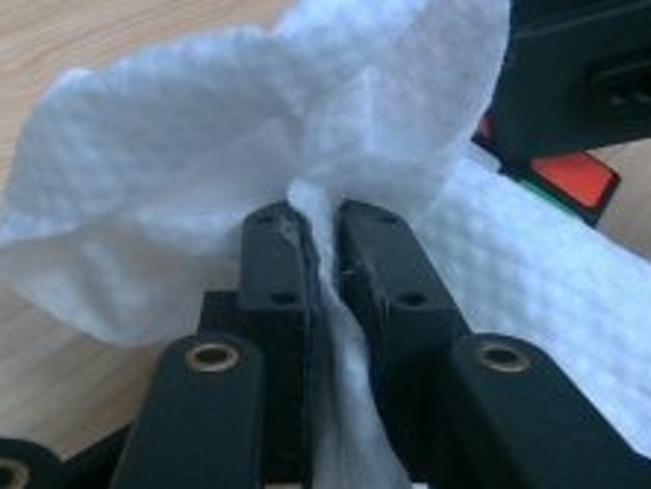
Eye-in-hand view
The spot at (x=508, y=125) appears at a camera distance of 4.7 in.
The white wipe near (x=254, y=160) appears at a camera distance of 3.7 in.
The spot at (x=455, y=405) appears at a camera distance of 2.6 in.
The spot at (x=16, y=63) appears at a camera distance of 7.0 in.
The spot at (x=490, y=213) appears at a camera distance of 3.8 in.
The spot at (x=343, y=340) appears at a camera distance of 3.2 in.
